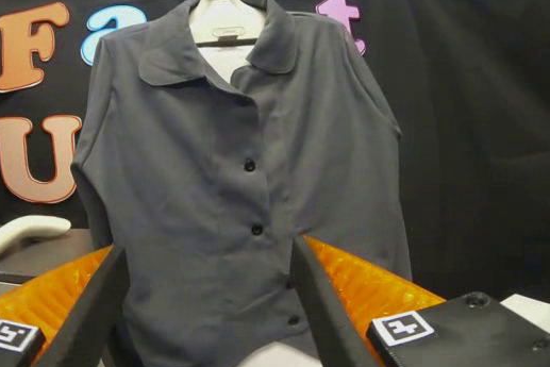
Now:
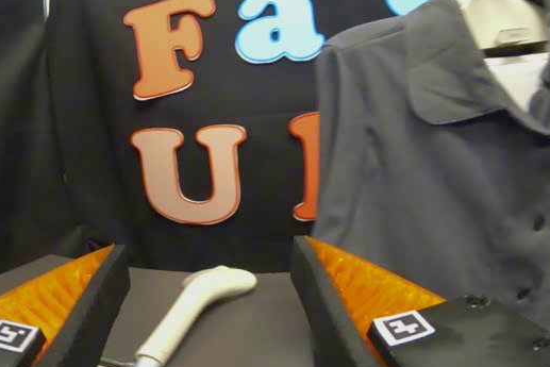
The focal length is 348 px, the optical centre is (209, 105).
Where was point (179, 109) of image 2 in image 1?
[30, 101]
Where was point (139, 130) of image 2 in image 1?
out of view
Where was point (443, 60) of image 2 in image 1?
[167, 46]
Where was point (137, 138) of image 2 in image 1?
out of view
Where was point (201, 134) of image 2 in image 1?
[46, 123]
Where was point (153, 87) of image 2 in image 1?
[11, 82]
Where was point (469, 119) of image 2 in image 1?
[178, 83]
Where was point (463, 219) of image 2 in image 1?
[173, 147]
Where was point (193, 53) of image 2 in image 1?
[45, 55]
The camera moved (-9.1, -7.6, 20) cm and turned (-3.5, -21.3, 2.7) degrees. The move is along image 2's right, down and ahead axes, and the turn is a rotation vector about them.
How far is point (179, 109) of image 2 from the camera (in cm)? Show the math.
Match in image 1: (30, 101)
Lens distortion: too large to triangulate
Depth by eye ≈ 98.1 cm
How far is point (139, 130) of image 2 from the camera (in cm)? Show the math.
Match in image 1: out of view, so can't triangulate
Depth by eye ≈ 100.7 cm
